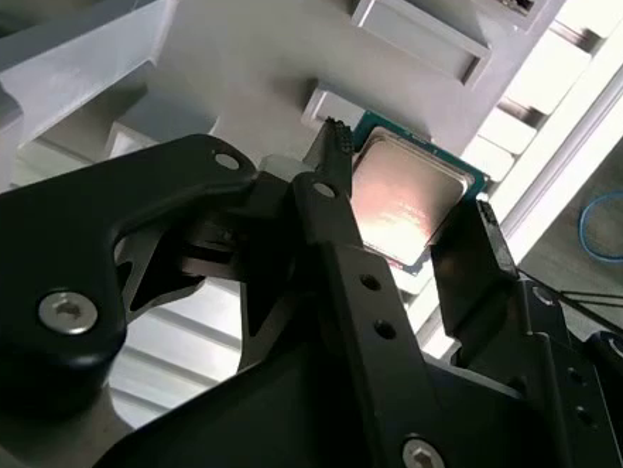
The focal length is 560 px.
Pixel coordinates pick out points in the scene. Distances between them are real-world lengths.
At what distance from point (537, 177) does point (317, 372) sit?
226mm

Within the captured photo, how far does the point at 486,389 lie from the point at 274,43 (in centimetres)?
19.2

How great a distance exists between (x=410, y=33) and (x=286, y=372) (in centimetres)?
18.2

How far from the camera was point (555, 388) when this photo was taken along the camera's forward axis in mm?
85

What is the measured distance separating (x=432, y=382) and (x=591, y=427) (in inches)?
1.04

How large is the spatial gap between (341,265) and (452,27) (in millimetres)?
166

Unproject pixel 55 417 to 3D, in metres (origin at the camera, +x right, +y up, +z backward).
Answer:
(-0.030, -0.021, -0.068)

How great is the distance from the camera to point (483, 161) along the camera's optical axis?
10.43 inches

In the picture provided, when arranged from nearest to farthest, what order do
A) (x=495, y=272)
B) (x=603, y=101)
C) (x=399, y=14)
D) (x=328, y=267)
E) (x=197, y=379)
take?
(x=328, y=267), (x=495, y=272), (x=399, y=14), (x=603, y=101), (x=197, y=379)

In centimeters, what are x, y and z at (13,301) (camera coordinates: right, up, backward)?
(-3.4, -0.8, -6.6)

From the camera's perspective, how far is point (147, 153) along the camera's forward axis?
102 mm

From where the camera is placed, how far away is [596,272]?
1.28 metres

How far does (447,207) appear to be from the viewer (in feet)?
0.49

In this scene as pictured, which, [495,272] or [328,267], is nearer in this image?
[328,267]

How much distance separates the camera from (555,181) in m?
0.27

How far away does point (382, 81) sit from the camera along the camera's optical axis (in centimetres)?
24.3

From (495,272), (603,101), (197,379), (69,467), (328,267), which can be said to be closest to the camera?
(69,467)

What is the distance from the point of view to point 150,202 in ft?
0.30

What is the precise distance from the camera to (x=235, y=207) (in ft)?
0.35

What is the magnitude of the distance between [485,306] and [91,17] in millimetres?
149

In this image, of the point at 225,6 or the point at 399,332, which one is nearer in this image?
the point at 399,332

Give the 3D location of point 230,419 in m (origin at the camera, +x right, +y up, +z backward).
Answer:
(-0.009, -0.022, -0.066)

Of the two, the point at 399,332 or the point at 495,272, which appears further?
the point at 495,272
